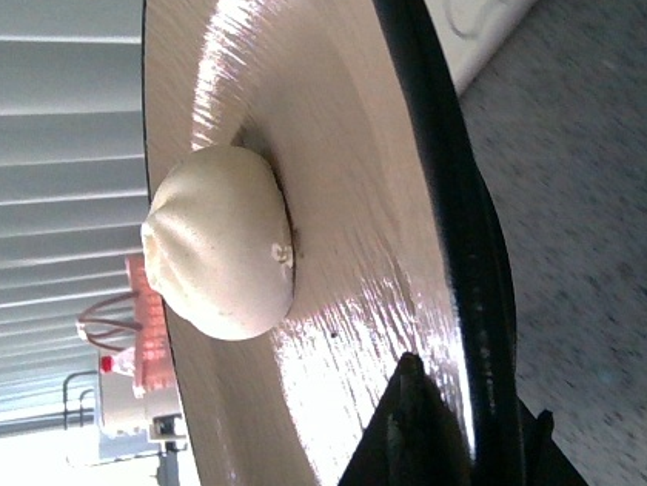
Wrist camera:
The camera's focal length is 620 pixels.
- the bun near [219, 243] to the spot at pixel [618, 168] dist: 0.126m
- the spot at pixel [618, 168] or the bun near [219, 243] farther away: the spot at pixel [618, 168]
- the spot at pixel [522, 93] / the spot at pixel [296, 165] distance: 0.119m
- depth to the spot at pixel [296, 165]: 0.161m
